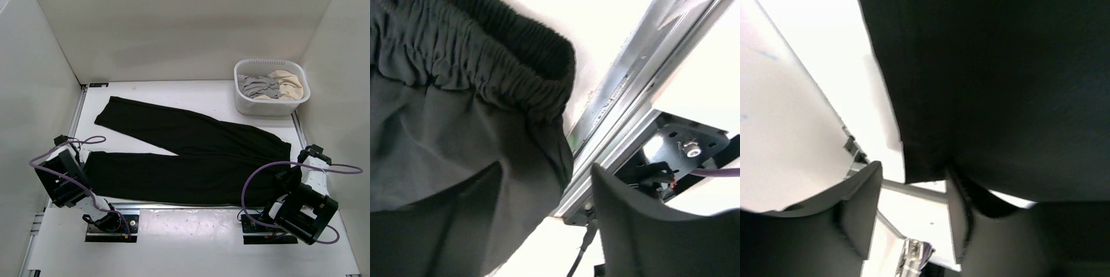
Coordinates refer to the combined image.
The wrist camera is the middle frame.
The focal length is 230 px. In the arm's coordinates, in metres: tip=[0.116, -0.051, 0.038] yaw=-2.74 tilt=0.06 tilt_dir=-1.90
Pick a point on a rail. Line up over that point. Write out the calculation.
Rail: at (630, 109)
Going straight down, the gripper lands at: (546, 162)
Error right in the image ≈ 0.066 m
Error up in the image ≈ 0.011 m
Image right, in the arm's axes = (cos(yaw), sin(yaw)) = (cos(-2.74), sin(-2.74)) = (-0.920, -0.391)
Image up, in the arm's axes = (-sin(yaw), cos(yaw)) = (0.391, -0.920)
Move = error right × image right + error up × image up = 0.066 × (-0.920, -0.391) + 0.011 × (0.391, -0.920) = (-0.056, -0.036) m
Goal = tip + move = (0.116, -0.051) + (-0.056, -0.036) = (0.060, -0.087) m
Distance to move = √((-0.056)² + (-0.036)²) = 0.067 m
Lined up before the move (within 0.02 m)? 0.067 ≥ 0.02, so no
